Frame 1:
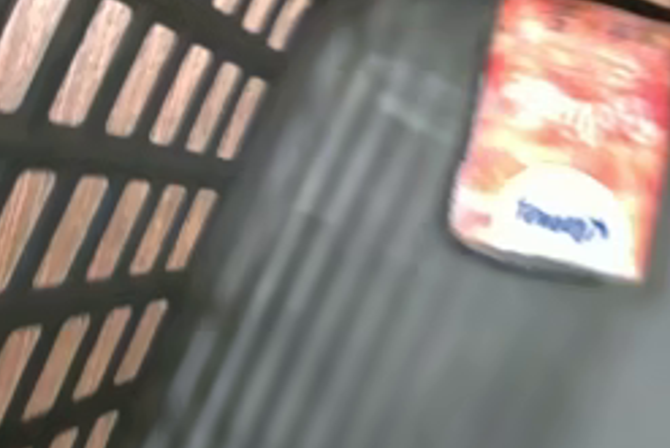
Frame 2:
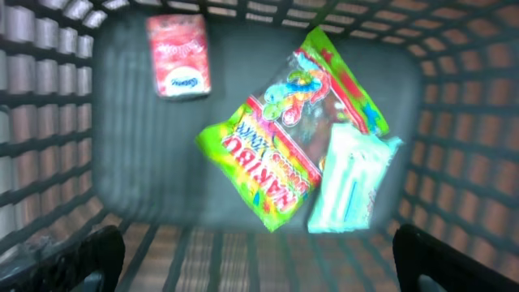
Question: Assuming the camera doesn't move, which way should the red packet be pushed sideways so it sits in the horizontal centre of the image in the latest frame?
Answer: right

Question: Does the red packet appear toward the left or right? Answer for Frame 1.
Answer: right

